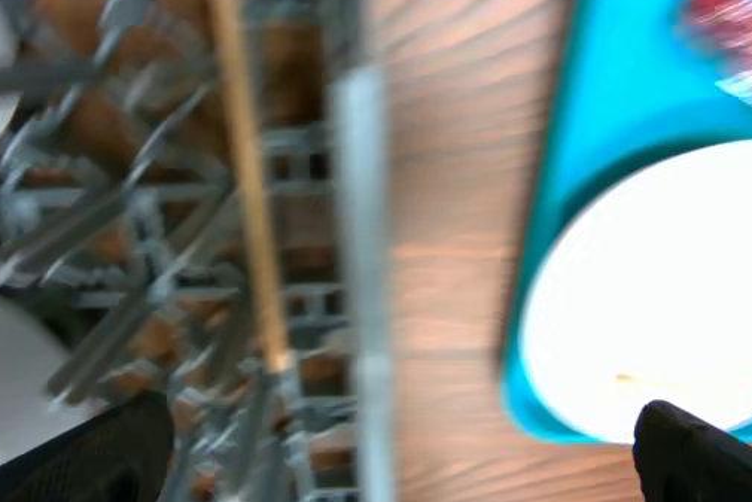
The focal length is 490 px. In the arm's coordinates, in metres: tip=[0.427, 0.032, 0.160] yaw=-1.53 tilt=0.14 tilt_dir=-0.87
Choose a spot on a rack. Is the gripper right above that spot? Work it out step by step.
Rack: pixel (356, 201)
Spot straight below the gripper: (382, 290)
Gap right in the image ≈ -0.008 m
Gap up in the image ≈ 0.028 m
Image right, in the arm's axes = (cos(yaw), sin(yaw)) = (cos(-1.53), sin(-1.53)) = (0.041, -0.999)
Image up, in the arm's axes = (-sin(yaw), cos(yaw)) = (0.999, 0.041)
Move = gap right * image right + gap up * image up = -0.008 * (0.041, -0.999) + 0.028 * (0.999, 0.041) = (0.028, 0.009) m
New position = tip + move = (0.427, 0.032) + (0.028, 0.009) = (0.455, 0.041) m
Length of the move = sqrt(0.028^2 + 0.009^2) = 0.029 m
Lined up (within 0.02 m)? 0.029 >= 0.02, so no
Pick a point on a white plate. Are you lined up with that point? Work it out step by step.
White plate: pixel (703, 289)
Spot straight below the gripper: (382, 290)
Gap right in the image ≈ 0.189 m
Gap up in the image ≈ -0.055 m
Image right, in the arm's axes = (cos(yaw), sin(yaw)) = (cos(-1.53), sin(-1.53)) = (0.041, -0.999)
Image up, in the arm's axes = (-sin(yaw), cos(yaw)) = (0.999, 0.041)
Move = gap right * image right + gap up * image up = 0.189 * (0.041, -0.999) + (-0.055) * (0.999, 0.041) = (-0.047, -0.191) m
New position = tip + move = (0.427, 0.032) + (-0.047, -0.191) = (0.380, -0.159) m
Length of the move = sqrt((-0.047)^2 + (-0.191)^2) = 0.197 m
Lined up (within 0.02 m)? 0.197 >= 0.02, so no
